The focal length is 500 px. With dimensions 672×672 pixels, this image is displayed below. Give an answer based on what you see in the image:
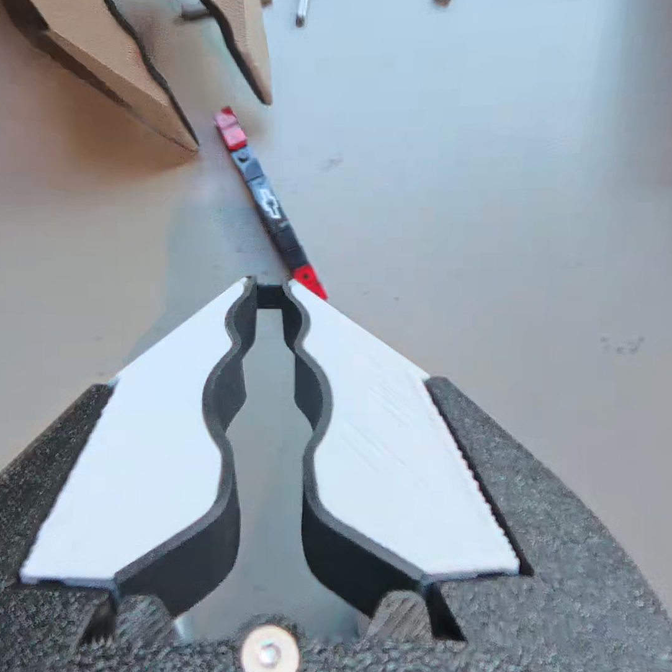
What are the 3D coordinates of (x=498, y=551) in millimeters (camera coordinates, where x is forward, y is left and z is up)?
(70, -21, -29)

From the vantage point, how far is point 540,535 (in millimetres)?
72

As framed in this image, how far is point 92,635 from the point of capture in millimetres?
55

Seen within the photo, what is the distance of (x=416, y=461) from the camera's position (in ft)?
0.27

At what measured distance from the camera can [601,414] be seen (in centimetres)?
21.6

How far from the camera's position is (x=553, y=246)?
0.22 meters

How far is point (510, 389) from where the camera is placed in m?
0.21

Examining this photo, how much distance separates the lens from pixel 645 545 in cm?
21.2

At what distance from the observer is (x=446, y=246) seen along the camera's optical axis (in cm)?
21.5

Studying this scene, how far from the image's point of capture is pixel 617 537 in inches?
8.31
